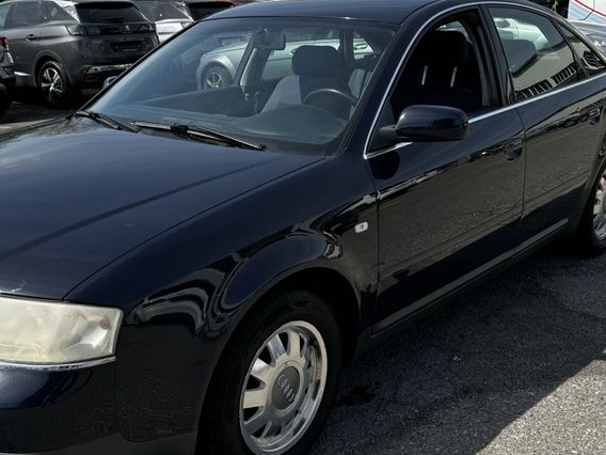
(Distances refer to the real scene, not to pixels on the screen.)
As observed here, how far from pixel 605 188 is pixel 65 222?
374 cm

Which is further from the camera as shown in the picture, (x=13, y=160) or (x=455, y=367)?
(x=455, y=367)

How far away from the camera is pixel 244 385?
8.34 feet

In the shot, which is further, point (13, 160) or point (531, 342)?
point (531, 342)

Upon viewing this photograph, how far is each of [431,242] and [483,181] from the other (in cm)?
49

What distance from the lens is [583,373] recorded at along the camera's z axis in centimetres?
364

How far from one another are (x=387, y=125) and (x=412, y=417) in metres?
1.16

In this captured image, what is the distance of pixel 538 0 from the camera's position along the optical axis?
50.3 m

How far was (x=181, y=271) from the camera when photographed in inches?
90.8

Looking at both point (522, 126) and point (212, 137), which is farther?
point (522, 126)

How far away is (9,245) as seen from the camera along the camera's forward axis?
2.34 meters

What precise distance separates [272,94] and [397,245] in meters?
0.87

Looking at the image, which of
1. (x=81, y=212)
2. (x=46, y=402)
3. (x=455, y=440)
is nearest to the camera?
(x=46, y=402)

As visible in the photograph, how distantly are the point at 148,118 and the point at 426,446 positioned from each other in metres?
1.80

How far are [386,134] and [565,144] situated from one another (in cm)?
164

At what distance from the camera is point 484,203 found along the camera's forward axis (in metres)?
3.71

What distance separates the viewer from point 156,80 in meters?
3.88

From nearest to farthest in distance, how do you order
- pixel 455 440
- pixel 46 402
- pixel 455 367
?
pixel 46 402 < pixel 455 440 < pixel 455 367

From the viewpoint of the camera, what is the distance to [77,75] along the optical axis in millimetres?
11547

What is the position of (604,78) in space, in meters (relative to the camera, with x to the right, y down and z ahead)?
(1.81, -0.90, 4.96)

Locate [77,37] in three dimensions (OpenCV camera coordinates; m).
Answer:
(-3.29, -2.76, 11.53)

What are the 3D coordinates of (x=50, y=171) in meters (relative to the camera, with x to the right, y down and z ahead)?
(-0.94, -0.21, 2.93)

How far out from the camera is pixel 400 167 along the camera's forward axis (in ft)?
10.4
